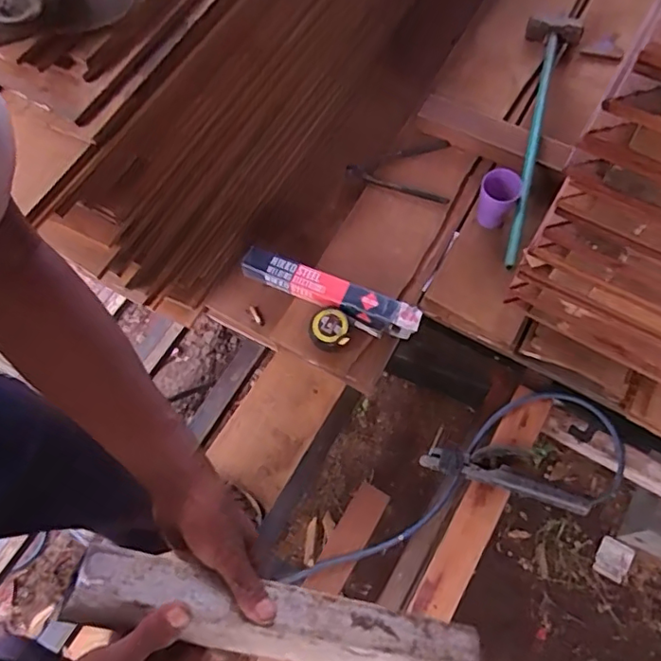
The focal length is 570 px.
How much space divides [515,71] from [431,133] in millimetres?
260

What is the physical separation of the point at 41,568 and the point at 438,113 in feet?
4.94

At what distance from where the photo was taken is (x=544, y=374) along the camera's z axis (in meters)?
1.04

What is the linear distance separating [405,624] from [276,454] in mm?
753

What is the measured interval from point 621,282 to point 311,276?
502 mm

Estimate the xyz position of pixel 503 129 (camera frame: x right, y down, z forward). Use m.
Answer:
(0.347, -0.404, 1.145)

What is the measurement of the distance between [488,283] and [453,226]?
0.14 meters

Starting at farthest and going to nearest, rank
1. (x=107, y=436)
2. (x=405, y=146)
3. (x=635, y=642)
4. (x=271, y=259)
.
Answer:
(x=635, y=642) → (x=405, y=146) → (x=271, y=259) → (x=107, y=436)

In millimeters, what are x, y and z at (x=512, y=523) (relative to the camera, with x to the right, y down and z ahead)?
(515, 545, 1612)

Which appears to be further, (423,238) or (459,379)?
(459,379)

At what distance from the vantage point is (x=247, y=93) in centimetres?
100.3

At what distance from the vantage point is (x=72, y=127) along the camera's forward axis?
758 mm

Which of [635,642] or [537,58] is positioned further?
[635,642]

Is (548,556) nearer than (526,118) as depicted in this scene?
No

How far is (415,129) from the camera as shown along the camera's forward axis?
1178 millimetres

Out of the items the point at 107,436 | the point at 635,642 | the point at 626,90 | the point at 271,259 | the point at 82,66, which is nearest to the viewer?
the point at 107,436

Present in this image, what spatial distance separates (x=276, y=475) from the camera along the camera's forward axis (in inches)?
47.46

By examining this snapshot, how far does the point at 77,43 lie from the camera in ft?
2.44

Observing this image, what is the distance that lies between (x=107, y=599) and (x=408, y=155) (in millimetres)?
1002

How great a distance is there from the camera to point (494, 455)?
968 millimetres

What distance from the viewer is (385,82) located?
127.4cm

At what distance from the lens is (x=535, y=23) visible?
48.41 inches

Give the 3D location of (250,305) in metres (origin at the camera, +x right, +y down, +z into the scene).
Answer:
(-0.152, -0.048, 1.080)
